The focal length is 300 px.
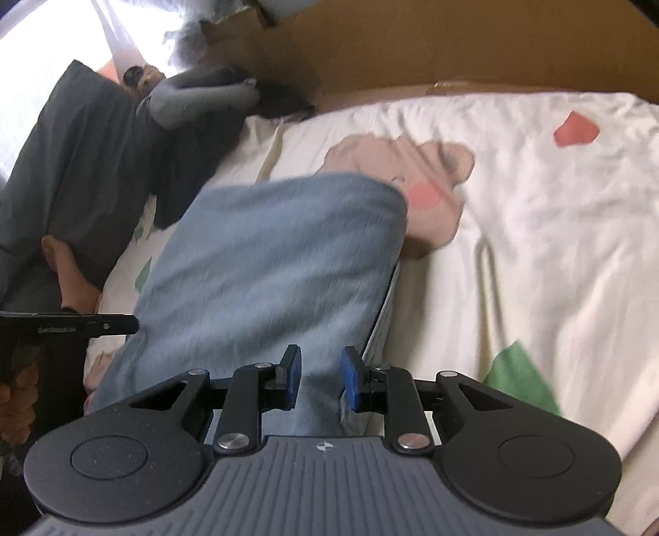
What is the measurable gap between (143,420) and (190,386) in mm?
21

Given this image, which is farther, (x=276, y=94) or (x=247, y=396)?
(x=276, y=94)

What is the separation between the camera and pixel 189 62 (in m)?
0.623

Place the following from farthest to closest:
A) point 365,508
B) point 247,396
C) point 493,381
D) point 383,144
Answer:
1. point 383,144
2. point 493,381
3. point 247,396
4. point 365,508

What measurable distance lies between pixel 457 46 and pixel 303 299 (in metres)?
0.490

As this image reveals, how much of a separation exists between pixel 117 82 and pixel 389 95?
0.702m

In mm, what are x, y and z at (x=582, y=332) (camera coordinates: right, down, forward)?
(167, 35, 144)

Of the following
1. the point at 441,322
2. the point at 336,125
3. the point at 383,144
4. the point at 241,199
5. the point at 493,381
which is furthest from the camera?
the point at 336,125

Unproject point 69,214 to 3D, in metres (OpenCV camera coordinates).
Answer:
(-0.593, -0.148, 0.510)

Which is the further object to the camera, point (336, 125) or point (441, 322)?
point (336, 125)

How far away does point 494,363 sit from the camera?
0.544 ft

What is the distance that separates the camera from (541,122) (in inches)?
9.74

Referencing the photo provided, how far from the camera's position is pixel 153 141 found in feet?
1.895

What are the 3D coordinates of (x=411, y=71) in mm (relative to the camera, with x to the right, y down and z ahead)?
(162, -390, 463)

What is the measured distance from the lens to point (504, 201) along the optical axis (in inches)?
8.99

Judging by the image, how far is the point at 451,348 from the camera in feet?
0.604

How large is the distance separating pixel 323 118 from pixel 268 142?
0.110 meters

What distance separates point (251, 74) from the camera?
66.9 cm

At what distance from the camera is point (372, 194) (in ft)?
0.701

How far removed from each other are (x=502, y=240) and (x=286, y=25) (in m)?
0.660

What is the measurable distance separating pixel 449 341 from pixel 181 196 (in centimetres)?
52.7

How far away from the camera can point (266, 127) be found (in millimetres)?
538

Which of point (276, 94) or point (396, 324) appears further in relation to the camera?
point (276, 94)
